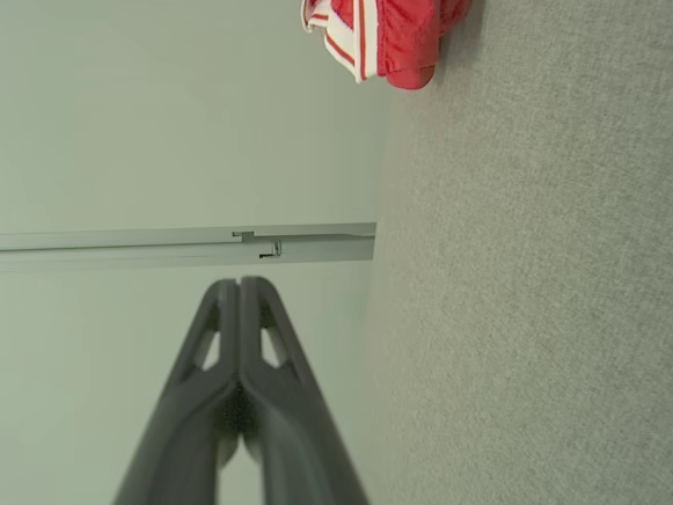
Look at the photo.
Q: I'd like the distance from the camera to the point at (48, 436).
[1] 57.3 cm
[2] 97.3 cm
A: [2]
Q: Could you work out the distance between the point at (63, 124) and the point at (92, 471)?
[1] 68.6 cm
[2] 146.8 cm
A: [1]
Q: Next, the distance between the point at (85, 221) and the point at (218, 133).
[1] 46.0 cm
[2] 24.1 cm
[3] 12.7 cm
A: [2]
